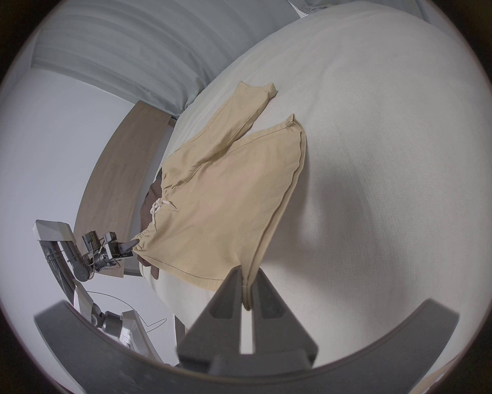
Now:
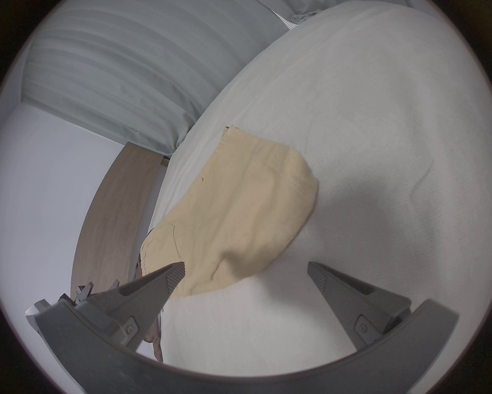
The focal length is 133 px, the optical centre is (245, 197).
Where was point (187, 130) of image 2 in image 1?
[198, 93]
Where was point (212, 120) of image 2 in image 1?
[225, 82]
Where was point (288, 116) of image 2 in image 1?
[276, 76]
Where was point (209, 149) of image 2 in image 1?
[223, 99]
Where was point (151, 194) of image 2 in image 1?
[158, 148]
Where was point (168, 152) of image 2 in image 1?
[176, 113]
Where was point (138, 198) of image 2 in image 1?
[147, 149]
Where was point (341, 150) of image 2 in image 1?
[292, 85]
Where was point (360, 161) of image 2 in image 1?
[298, 86]
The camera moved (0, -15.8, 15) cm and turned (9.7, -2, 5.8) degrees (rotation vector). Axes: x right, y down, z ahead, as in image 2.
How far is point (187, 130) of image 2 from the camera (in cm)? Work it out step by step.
Match in image 1: (198, 93)
Lens distortion: too large to triangulate
Depth by eye ≈ 97.8 cm
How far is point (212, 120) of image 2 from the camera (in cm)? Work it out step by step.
Match in image 1: (225, 82)
Lens distortion: too large to triangulate
Depth by eye ≈ 49.4 cm
